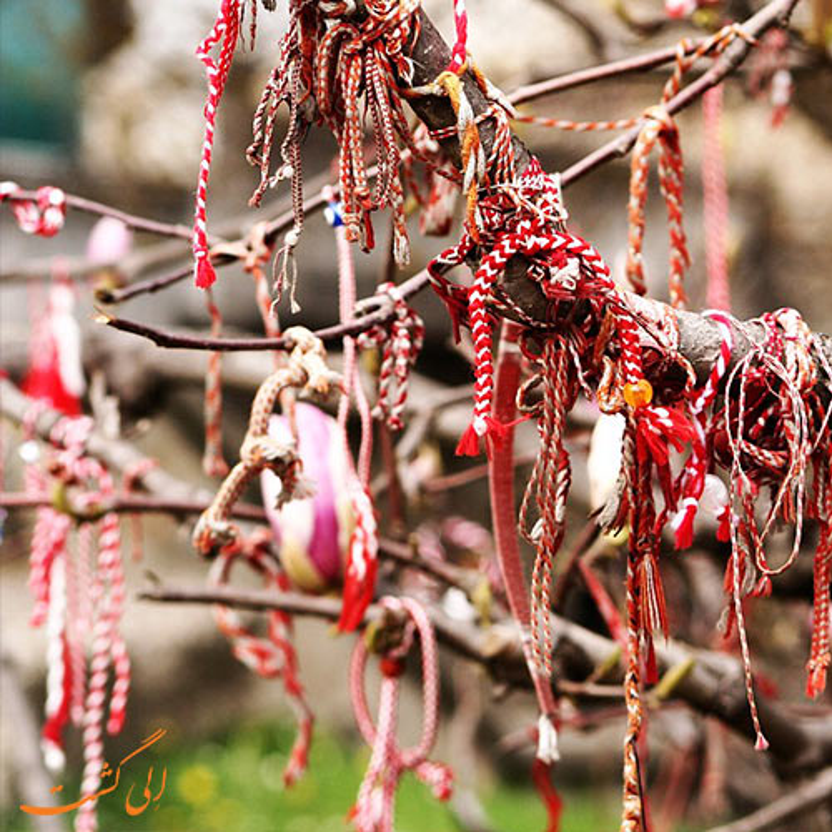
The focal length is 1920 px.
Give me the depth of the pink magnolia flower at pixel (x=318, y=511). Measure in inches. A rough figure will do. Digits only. 37
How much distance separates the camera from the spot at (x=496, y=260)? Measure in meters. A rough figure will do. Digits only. 0.70
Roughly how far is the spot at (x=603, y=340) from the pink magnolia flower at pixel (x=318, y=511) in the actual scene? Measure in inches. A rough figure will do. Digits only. 11
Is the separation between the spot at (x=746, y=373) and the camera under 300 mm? No.
